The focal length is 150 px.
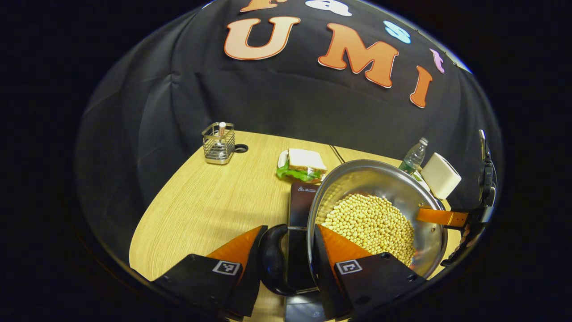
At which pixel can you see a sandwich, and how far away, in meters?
(303, 164), 0.382 meters

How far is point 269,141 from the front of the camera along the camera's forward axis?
0.56 m

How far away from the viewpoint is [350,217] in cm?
18.9

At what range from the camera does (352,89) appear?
0.47 meters

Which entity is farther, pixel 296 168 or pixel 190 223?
pixel 296 168

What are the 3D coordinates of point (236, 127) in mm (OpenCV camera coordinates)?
(-237, -187, 644)

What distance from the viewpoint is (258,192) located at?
0.32m

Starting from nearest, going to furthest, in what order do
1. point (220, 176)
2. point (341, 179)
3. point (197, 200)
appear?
point (341, 179) → point (197, 200) → point (220, 176)

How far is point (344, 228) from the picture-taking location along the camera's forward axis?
0.17 meters

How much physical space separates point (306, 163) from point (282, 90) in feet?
1.20

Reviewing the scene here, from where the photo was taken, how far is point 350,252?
0.08 metres

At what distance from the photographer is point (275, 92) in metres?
0.52

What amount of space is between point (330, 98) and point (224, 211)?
1.894 ft

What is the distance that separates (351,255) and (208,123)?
776 mm

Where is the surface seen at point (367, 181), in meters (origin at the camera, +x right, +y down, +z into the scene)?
(0.148, 0.040, 0.226)

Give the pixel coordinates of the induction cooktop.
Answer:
(302, 201)

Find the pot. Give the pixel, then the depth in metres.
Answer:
(379, 215), 0.193 metres

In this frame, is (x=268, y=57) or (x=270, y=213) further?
(x=268, y=57)

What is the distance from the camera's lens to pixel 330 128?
608mm

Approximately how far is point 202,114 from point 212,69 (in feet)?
0.85
